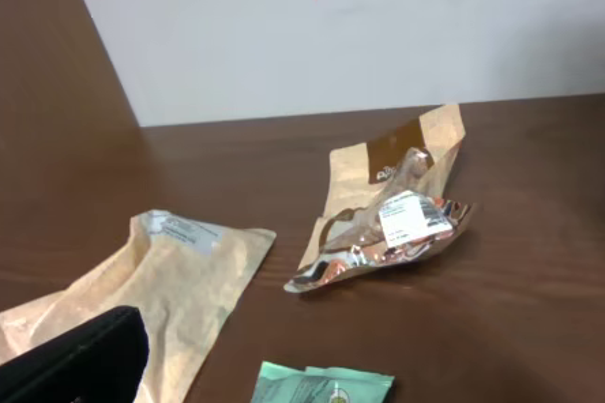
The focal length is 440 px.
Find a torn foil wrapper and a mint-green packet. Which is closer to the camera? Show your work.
Torn foil wrapper: at (387, 234), depth ≈ 33.1 cm
Mint-green packet: at (318, 394), depth ≈ 23.2 cm
Depths: 23.2 < 33.1
Answer: mint-green packet
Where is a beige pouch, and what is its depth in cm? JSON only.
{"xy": [179, 272], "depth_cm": 34.8}
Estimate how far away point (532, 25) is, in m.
0.54
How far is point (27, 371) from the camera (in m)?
0.07
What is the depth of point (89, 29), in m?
0.65
